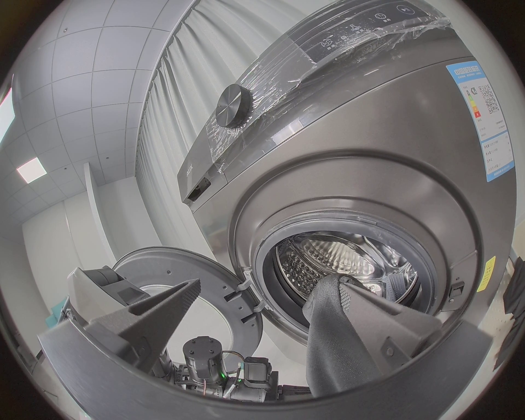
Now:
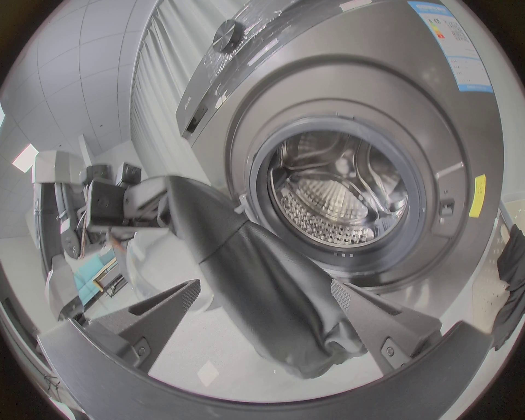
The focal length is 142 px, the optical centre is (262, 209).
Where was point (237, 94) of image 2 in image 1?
[243, 178]
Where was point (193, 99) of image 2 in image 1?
[195, 171]
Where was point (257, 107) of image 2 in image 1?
[265, 194]
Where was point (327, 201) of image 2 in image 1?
[332, 261]
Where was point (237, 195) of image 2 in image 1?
[241, 269]
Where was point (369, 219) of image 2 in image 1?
[376, 275]
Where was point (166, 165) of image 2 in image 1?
[167, 208]
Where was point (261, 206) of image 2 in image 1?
[266, 281]
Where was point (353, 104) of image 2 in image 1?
[374, 205]
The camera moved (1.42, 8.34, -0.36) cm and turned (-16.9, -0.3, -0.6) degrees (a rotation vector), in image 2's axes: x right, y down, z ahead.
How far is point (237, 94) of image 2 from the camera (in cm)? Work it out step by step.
In image 1: (243, 178)
Lens distortion: too large to triangulate
Depth by eye ≈ 19.1 cm
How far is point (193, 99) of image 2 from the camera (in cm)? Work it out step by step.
In image 1: (195, 171)
Lens distortion: too large to triangulate
Depth by eye ≈ 24.7 cm
